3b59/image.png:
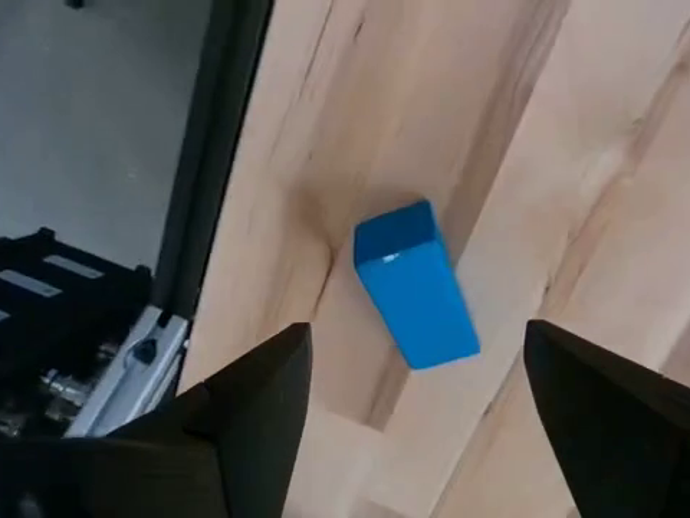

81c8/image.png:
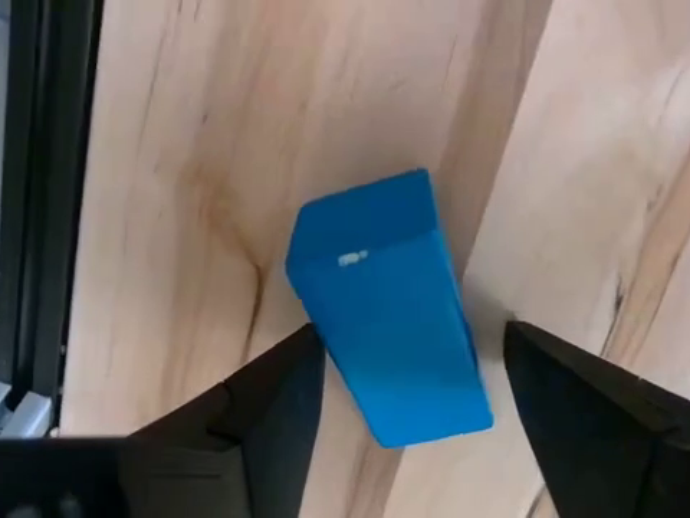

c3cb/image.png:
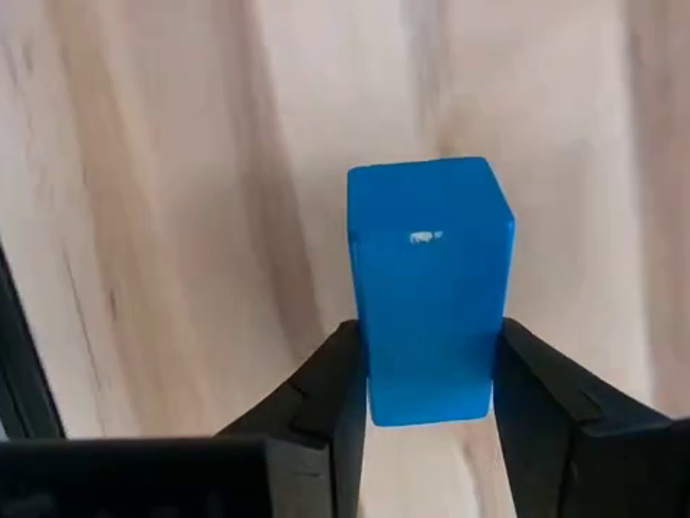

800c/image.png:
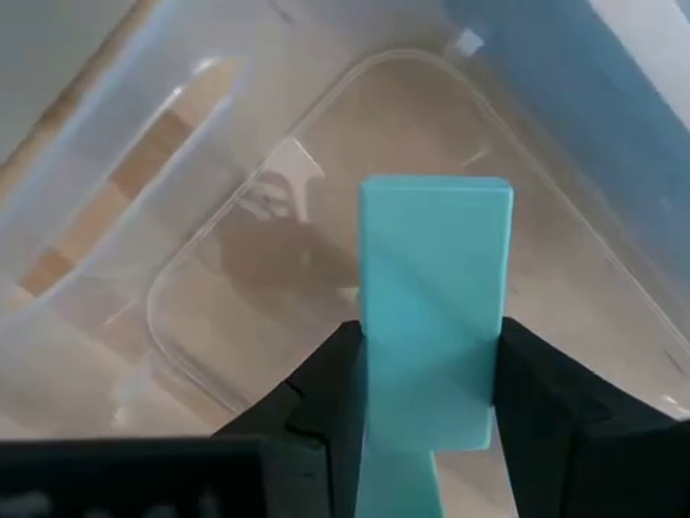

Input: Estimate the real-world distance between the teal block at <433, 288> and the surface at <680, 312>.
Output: 0.100 m.
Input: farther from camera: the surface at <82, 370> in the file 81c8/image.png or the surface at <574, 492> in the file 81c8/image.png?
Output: The surface at <82, 370> in the file 81c8/image.png.
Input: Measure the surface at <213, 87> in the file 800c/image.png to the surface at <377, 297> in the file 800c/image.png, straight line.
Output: 0.079 m.
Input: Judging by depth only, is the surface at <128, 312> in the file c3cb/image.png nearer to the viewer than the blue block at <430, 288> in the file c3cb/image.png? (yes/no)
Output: No.
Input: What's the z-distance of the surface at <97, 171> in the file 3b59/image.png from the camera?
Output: 0.768 m.
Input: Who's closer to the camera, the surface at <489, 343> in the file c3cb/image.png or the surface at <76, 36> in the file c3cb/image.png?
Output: The surface at <489, 343> in the file c3cb/image.png.
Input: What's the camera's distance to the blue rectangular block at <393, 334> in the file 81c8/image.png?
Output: 0.085 m.
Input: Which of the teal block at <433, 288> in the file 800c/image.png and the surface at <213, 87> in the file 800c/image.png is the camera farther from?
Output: The surface at <213, 87> in the file 800c/image.png.
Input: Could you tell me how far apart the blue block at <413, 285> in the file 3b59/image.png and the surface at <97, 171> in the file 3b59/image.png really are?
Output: 0.749 m.
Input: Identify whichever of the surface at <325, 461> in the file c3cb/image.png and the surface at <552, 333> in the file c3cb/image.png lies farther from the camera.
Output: The surface at <552, 333> in the file c3cb/image.png.
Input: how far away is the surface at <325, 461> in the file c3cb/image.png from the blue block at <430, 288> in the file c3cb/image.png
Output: 0.036 m.
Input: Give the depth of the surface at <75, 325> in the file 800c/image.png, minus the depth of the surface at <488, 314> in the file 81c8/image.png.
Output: 0.058 m.
